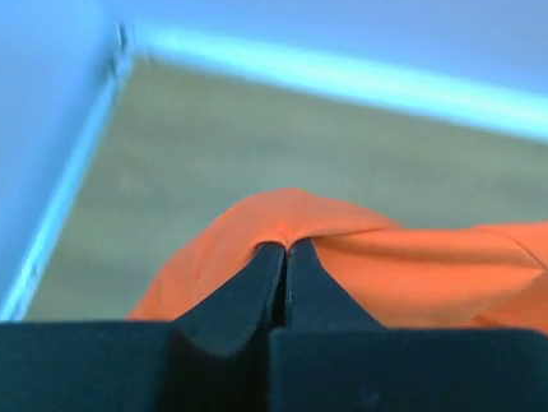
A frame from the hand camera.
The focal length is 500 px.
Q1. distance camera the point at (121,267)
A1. Roughly 52.6 cm.

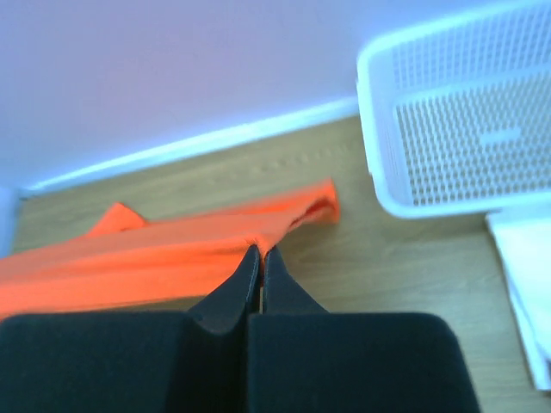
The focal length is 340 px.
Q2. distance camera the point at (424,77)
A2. Roughly 50.9 cm.

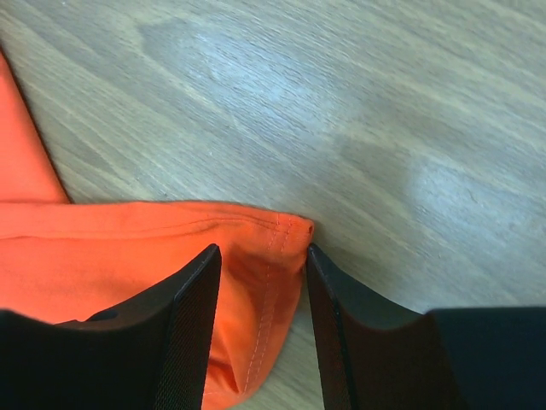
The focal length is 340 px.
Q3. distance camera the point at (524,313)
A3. Roughly 3.4 cm.

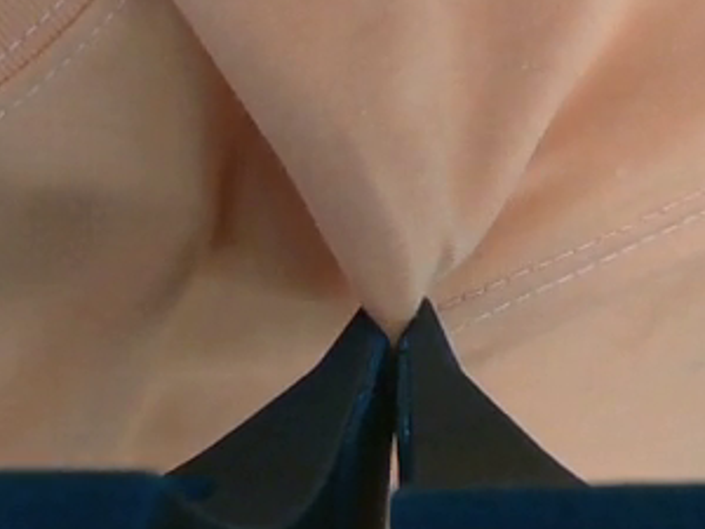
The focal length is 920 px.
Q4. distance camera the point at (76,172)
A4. Roughly 14.4 cm.

